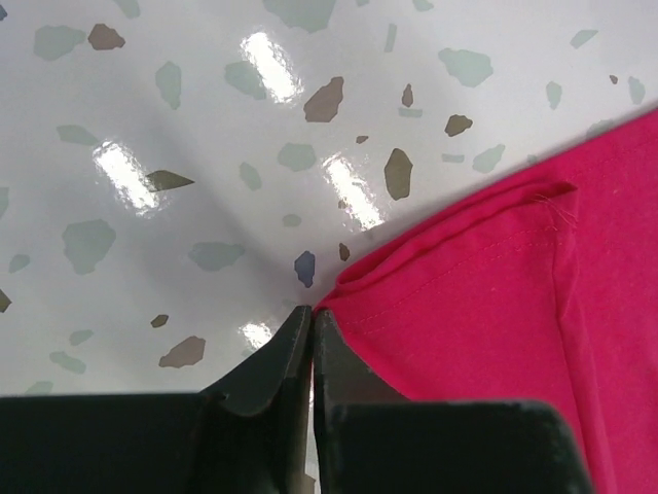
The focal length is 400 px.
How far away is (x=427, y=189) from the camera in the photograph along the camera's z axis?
6.85 inches

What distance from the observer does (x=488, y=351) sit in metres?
0.20

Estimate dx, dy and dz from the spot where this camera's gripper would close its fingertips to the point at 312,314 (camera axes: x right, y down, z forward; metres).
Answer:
(-0.002, 0.002, 0.017)

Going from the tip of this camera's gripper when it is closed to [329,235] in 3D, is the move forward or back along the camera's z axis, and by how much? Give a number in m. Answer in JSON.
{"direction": "forward", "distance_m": 0.021}

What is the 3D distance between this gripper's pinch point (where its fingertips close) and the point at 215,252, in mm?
49

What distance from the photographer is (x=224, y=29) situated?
144 millimetres

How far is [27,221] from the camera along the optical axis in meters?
0.14

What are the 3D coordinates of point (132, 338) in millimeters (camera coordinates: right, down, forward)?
(-83, 36, 163)

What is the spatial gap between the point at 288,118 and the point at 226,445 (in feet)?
0.43

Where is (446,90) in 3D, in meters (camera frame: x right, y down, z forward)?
(0.046, -0.066, 0.166)

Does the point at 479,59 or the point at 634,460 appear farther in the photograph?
the point at 634,460

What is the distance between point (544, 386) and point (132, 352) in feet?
0.66

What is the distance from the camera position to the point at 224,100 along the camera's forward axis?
149 millimetres

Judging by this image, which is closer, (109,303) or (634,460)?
(109,303)

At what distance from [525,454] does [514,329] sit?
182mm

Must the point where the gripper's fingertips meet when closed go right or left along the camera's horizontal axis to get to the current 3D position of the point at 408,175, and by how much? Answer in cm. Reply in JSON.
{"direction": "right", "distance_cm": 3.9}

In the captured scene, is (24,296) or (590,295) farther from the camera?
(590,295)

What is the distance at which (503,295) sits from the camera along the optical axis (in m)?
0.19

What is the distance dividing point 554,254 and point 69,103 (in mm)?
210

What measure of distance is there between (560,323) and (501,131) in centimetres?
10.0

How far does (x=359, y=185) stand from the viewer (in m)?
0.17

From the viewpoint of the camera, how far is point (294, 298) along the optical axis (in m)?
0.17

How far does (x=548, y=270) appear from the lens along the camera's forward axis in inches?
7.48

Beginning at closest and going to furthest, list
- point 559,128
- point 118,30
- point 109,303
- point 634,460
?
point 118,30, point 109,303, point 559,128, point 634,460

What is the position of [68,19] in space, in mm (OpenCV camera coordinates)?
(-90, -78, 133)

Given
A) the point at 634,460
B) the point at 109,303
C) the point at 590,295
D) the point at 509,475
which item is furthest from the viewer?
the point at 634,460

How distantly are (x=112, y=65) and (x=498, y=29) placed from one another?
0.15m
